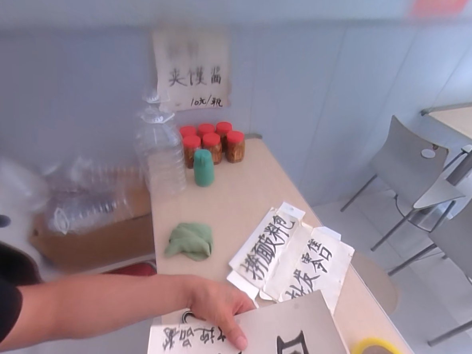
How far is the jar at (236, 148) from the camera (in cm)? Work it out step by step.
Edge pixels: (236, 130), (234, 163)
Real size ≈ 14.0 cm
Apparent size = √((236 − 234)² + (163 − 130)²) = 33 px
Focal length ≈ 240 px
Distance from the camera = focal length × real size ÷ apparent size = 240 × 14.0 ÷ 33 = 101.8 cm
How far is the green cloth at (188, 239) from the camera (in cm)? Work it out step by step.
Edge pixels: (164, 250), (212, 250)
Real size ≈ 14.4 cm
Apparent size = 212 − 164 = 48 px
Distance from the camera = focal length × real size ÷ apparent size = 240 × 14.4 ÷ 48 = 72.0 cm
